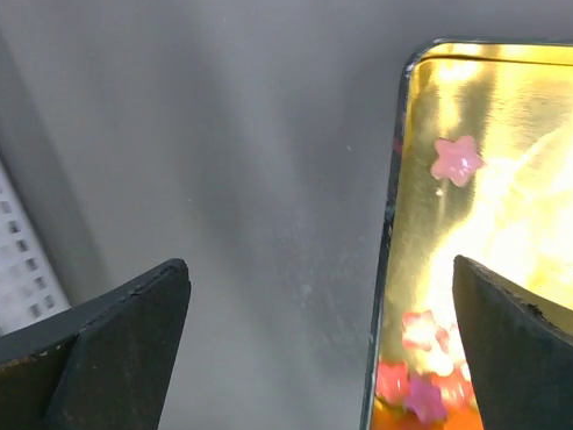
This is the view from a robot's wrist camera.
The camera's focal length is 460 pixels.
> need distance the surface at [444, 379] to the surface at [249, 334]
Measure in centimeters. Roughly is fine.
approximately 10 cm
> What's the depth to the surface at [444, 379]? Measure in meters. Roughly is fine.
approximately 0.21 m
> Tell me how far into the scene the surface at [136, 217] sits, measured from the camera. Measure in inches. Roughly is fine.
approximately 10 in
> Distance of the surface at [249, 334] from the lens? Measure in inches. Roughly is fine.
approximately 10 in
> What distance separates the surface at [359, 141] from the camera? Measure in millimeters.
approximately 206 mm
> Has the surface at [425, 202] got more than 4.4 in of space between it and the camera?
yes
